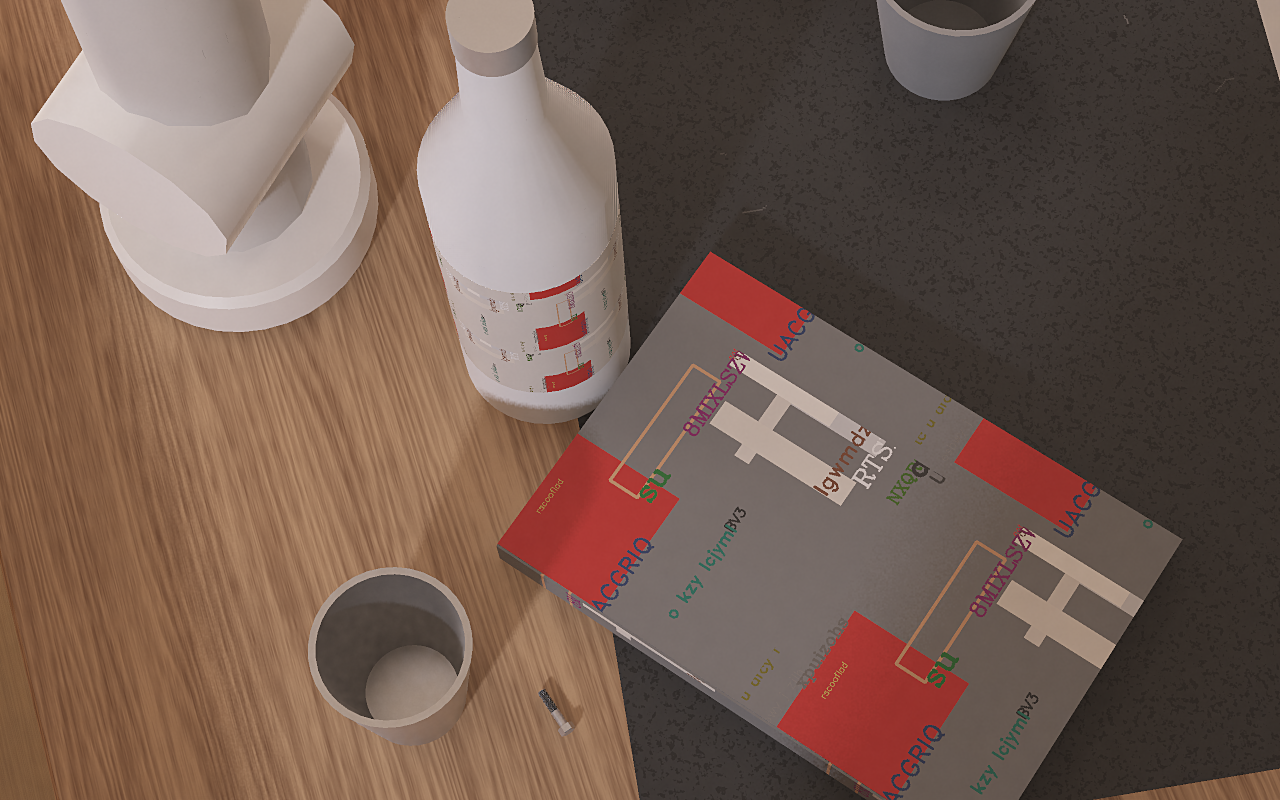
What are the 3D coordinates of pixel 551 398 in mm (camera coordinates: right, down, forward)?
(-39, -1, 1038)

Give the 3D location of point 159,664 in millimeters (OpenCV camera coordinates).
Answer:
(-209, 115, 1034)

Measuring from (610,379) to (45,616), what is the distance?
26.9 cm

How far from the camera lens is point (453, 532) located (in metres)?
1.052

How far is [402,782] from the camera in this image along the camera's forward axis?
1013 millimetres

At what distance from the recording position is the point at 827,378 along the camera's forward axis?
41.38 inches

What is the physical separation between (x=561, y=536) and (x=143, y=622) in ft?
0.617

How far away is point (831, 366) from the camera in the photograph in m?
1.053

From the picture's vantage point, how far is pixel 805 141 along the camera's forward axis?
1.114 m

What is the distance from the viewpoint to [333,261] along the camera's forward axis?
1.065 m

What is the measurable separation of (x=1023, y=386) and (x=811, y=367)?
98 mm

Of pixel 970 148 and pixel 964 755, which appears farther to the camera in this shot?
pixel 970 148

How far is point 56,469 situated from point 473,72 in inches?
14.12

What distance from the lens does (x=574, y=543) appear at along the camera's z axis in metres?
1.028

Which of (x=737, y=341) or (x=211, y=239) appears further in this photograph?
(x=737, y=341)

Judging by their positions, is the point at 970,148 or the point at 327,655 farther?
the point at 970,148

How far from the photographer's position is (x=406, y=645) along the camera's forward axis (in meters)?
1.030
